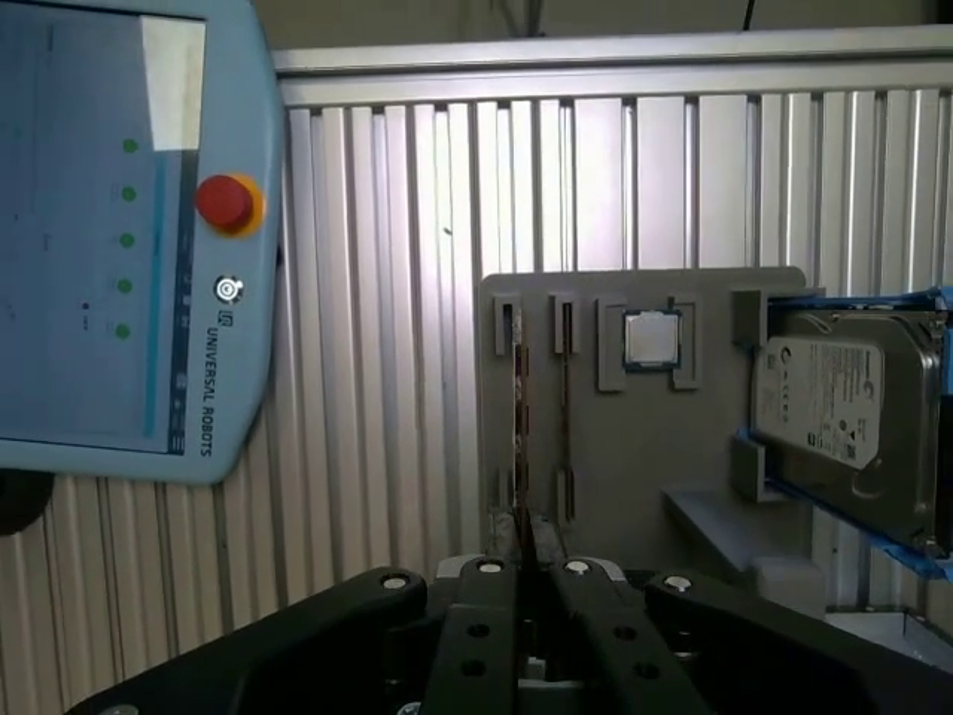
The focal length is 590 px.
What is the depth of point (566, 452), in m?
0.38
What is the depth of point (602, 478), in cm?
38.5
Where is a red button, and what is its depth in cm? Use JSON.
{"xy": [224, 200], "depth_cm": 32.7}
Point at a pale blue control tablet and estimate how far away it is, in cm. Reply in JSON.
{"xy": [140, 105], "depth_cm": 34.5}
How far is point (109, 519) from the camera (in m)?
0.41
